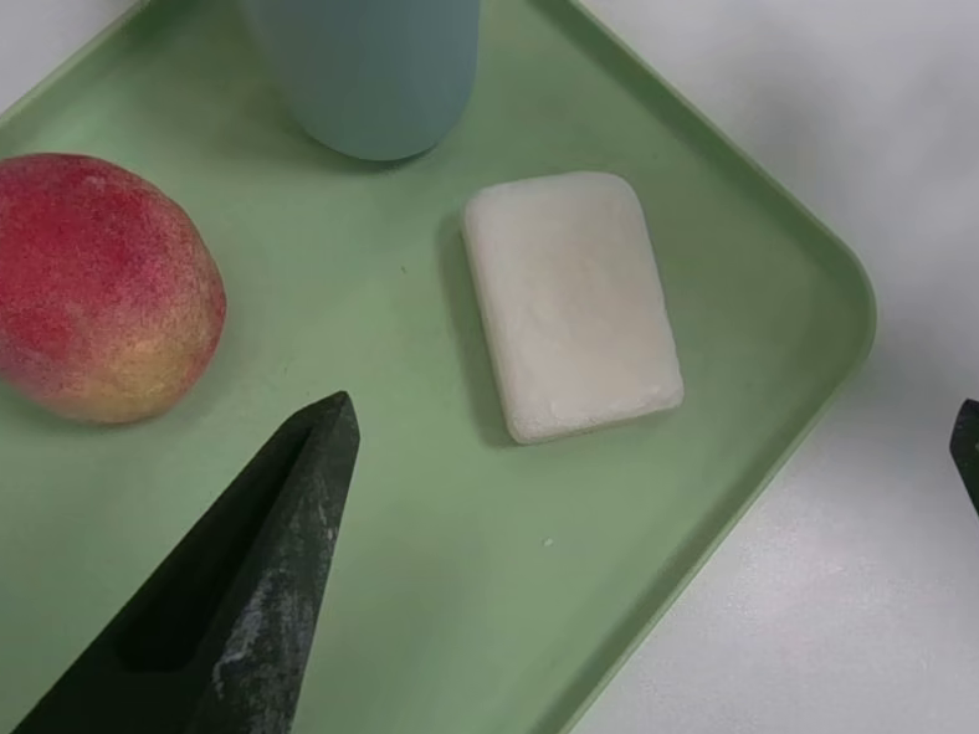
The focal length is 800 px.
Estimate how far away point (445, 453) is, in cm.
27.6
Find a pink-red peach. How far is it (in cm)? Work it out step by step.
Position in the image: (70, 286)
Opposite edges: (6, 383), (142, 179)
Size in pixels = √((142 − 6)² + (383 − 179)²) = 245 px
Physical size ≈ 6.5 cm
Depth = focal length × physical size / size in pixels = 800 × 6.5 / 245 = 21.2 cm
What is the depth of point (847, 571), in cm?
29.5
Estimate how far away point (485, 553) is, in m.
0.273
